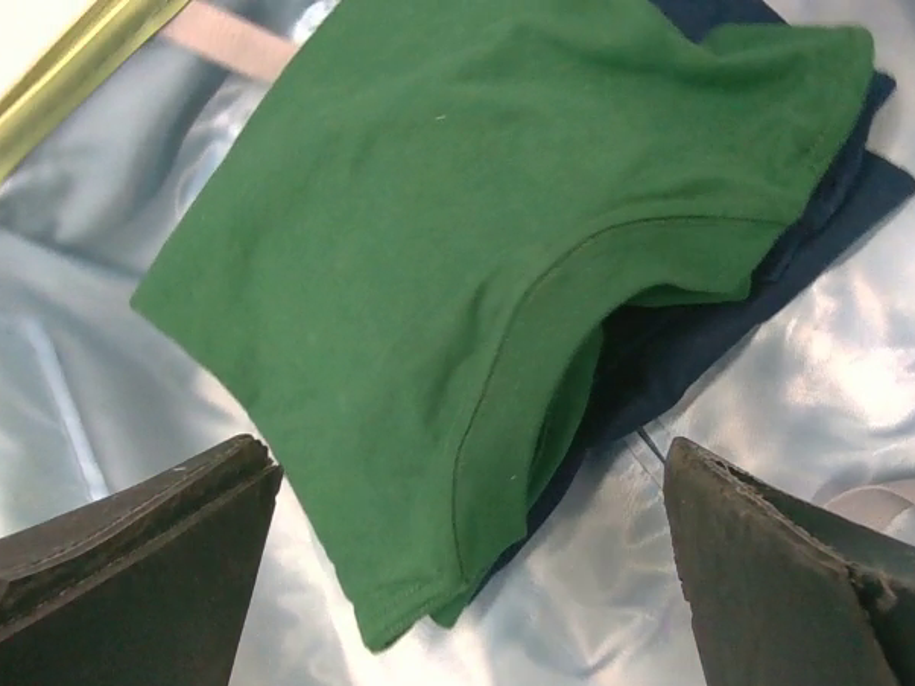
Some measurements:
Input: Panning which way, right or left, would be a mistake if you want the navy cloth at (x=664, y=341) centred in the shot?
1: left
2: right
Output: 1: left
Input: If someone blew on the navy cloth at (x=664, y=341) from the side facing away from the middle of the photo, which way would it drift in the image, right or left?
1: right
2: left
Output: 2: left
